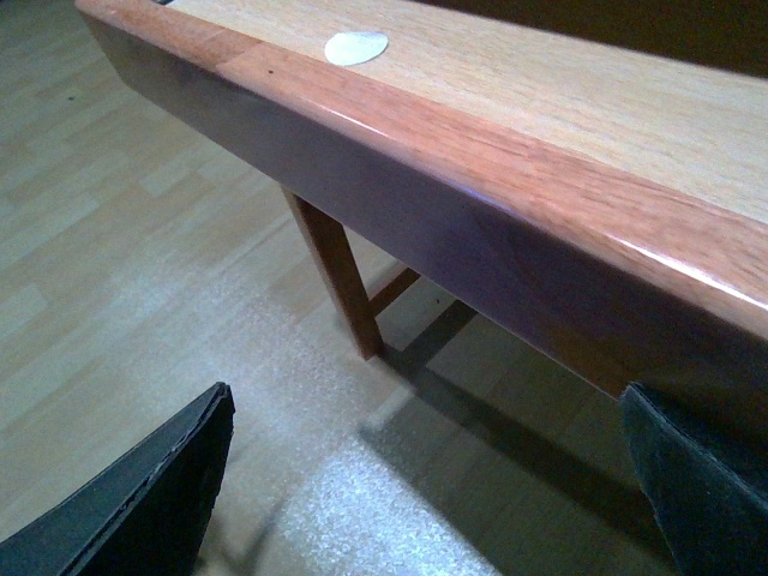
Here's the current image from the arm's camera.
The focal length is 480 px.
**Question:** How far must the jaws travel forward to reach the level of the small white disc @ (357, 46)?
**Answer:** 5.5 in

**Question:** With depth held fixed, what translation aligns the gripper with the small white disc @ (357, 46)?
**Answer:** left by 0.8 in, up by 2.4 in

